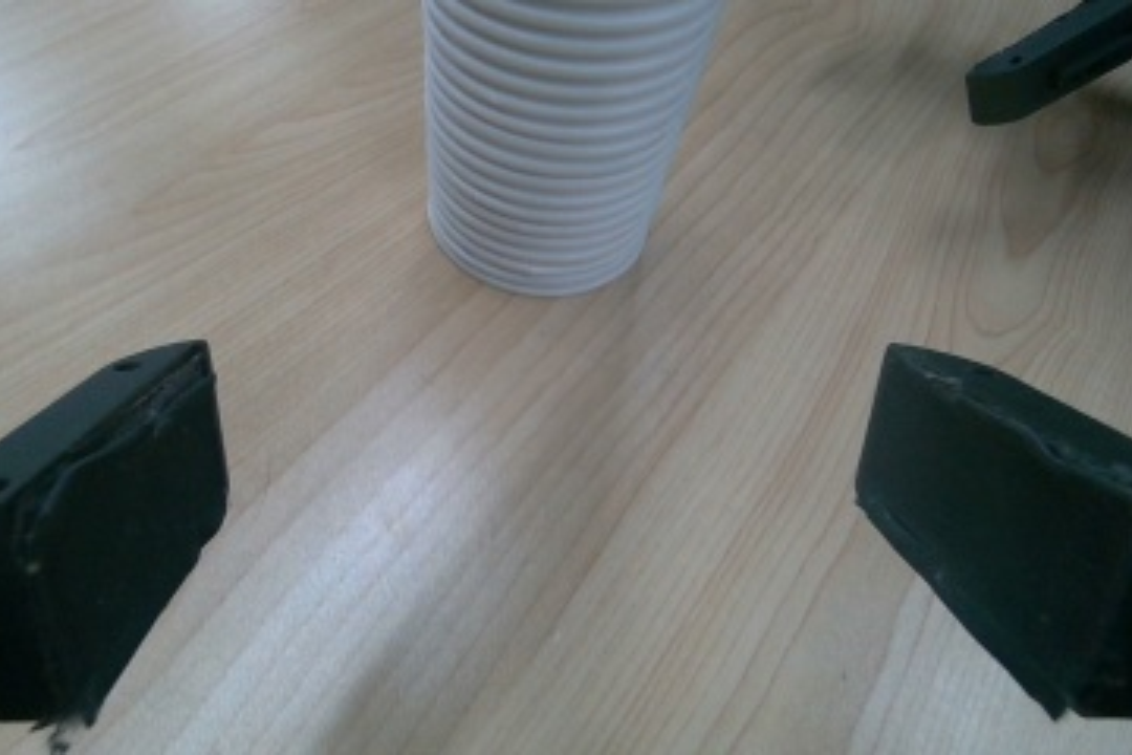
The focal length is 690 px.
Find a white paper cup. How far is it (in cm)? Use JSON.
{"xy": [561, 77], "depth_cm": 14.7}
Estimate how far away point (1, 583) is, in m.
0.058
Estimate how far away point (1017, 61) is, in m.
0.202
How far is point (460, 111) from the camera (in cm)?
16.7
